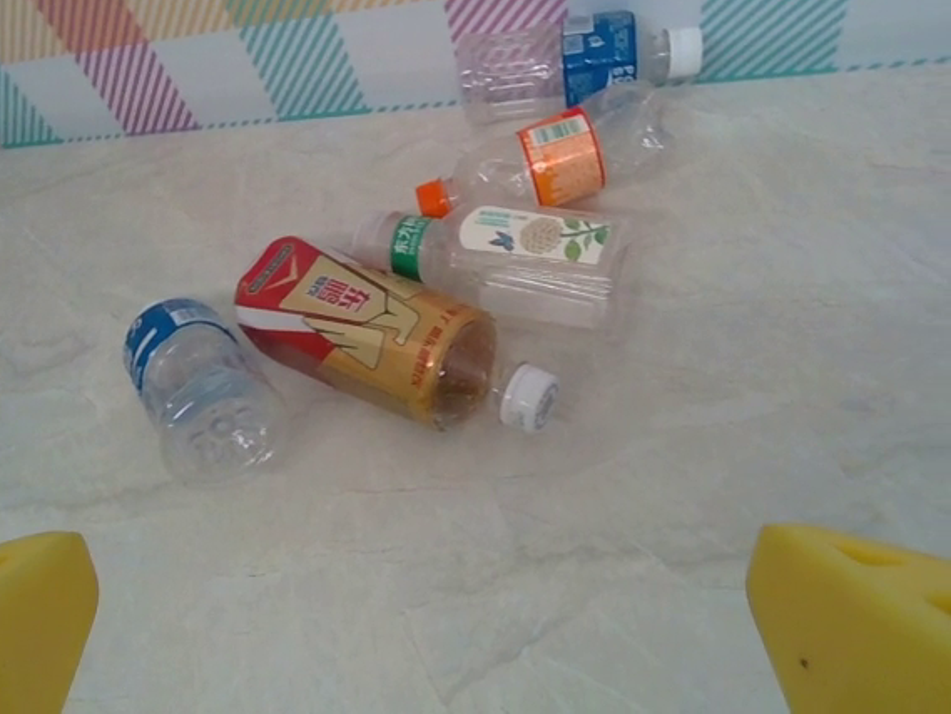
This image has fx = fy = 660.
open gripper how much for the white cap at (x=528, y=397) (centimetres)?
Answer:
roughly 2.3 centimetres
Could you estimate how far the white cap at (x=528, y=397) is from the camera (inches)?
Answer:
roughly 11.9 inches
